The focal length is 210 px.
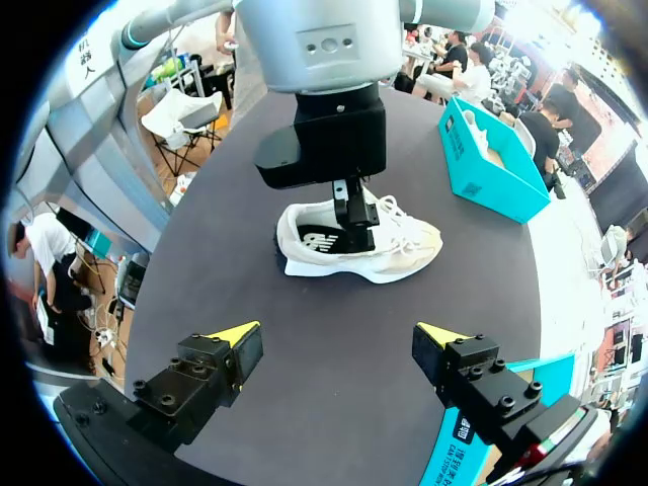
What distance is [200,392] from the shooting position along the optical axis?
46 millimetres

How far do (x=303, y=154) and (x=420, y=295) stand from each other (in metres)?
0.319

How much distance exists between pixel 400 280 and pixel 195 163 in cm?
182.7

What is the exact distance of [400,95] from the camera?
27.63 inches

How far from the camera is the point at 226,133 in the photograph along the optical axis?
1532 millimetres

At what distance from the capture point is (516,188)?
38.5 cm

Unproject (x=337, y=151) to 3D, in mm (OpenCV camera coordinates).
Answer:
(-1, -73, 147)

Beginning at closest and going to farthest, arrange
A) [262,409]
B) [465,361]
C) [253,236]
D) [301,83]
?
[465,361] → [301,83] → [262,409] → [253,236]

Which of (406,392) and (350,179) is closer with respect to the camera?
(350,179)

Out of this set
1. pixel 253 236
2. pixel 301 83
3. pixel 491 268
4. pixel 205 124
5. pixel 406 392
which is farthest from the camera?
pixel 205 124

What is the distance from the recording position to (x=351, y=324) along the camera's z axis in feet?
1.087

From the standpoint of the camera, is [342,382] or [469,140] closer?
[342,382]

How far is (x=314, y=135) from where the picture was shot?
13.3cm

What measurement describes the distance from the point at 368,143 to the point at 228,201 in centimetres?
36.2

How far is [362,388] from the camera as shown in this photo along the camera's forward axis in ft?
0.947

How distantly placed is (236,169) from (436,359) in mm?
517

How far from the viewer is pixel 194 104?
1098 mm

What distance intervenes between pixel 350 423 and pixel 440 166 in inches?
25.15

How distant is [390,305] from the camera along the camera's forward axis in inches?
13.82

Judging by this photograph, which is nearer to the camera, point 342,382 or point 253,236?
point 342,382

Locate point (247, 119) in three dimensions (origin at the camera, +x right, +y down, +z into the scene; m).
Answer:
(-0.281, -0.398, 0.526)

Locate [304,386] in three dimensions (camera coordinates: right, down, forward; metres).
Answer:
(-0.054, 0.215, 0.282)

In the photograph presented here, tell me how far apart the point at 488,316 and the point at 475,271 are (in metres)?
0.104
